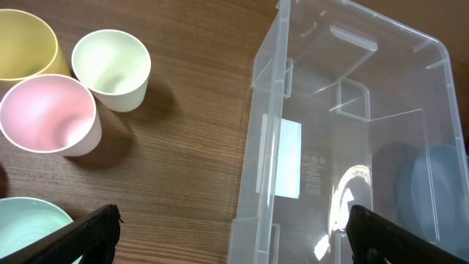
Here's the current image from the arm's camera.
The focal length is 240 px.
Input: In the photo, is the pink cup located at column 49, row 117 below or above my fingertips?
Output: Above
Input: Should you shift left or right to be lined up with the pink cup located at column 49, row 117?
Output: Left
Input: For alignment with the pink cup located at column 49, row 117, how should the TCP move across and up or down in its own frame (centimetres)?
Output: 21.5 cm to the left and 3.2 cm down
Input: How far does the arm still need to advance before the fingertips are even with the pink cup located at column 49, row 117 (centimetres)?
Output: Approximately 18.2 cm
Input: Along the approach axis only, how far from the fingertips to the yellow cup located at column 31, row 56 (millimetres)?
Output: Approximately 224 mm
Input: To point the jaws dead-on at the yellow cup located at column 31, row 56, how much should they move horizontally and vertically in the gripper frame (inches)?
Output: 9.6 in to the left and 1.2 in up
